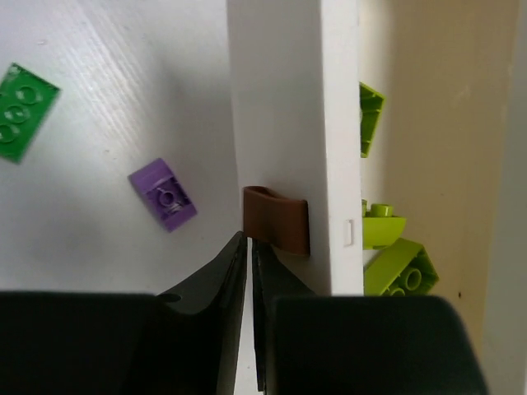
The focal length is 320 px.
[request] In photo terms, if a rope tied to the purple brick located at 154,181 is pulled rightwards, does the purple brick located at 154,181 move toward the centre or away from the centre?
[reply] Toward the centre.
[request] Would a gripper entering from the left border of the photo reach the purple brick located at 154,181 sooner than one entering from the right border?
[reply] Yes.
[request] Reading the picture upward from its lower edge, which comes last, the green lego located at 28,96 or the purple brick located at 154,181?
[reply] The green lego.
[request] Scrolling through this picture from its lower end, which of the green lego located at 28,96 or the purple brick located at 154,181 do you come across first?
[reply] The purple brick.
